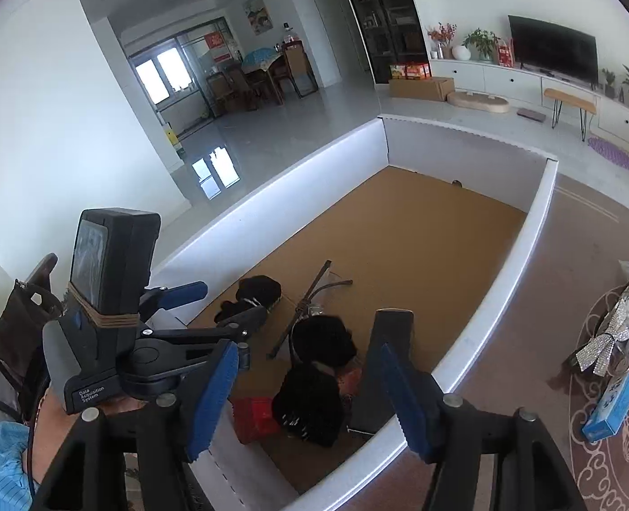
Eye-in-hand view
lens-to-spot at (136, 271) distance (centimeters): 12.8
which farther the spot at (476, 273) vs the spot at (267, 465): spot at (476, 273)
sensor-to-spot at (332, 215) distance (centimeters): 43.6
